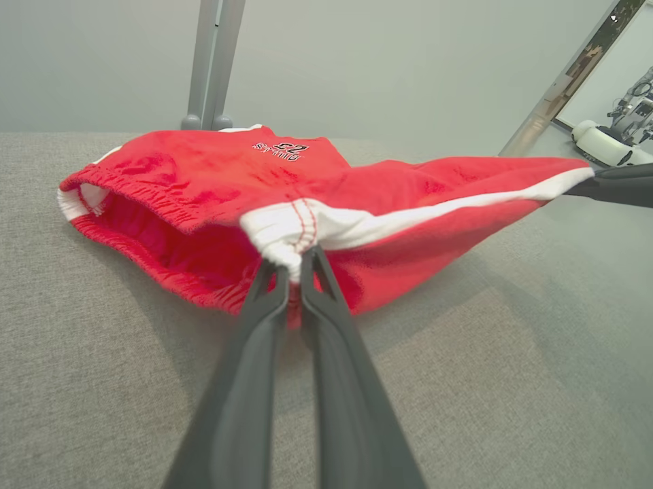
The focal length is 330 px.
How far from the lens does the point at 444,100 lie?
3.180ft

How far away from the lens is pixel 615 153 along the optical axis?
10.025 feet

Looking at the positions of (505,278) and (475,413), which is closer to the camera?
(475,413)

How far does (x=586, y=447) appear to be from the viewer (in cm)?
25.7

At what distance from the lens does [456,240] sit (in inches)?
6.89

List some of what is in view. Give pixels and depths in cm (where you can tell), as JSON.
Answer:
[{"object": "grey post", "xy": [218, 66], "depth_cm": 60.3}, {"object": "garment", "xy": [228, 197]}]

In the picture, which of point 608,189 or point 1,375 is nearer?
point 1,375

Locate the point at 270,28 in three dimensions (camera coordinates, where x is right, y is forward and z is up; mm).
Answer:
(-106, 609, 416)

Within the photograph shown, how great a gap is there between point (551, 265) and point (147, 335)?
0.447 meters

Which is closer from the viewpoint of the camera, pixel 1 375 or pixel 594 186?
pixel 1 375

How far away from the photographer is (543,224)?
52.5 centimetres

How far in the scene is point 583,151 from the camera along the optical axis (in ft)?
11.023

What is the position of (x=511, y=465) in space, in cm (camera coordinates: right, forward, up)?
(11.3, 21.7, -13.6)

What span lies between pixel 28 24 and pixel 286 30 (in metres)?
0.429

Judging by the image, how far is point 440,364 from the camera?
0.795ft

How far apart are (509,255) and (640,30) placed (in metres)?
4.453

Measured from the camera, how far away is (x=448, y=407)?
0.222m

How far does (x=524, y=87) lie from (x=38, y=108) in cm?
121.6
